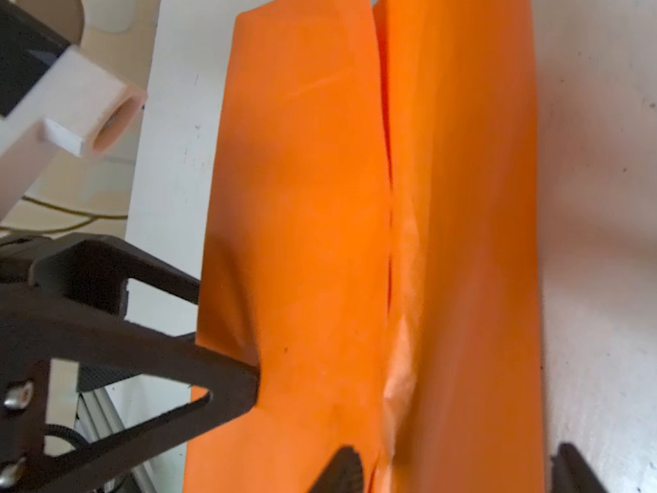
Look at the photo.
Between point [47, 382] and point [212, 475], the greater distance from the camera belongs to point [212, 475].
Between point [575, 366] and point [475, 40], the one that lies farther from the camera is point [575, 366].
From the viewpoint of this photo, point [578, 353] is 14 cm away.
Along the camera's viewing axis, point [298, 383] is 16 cm out.
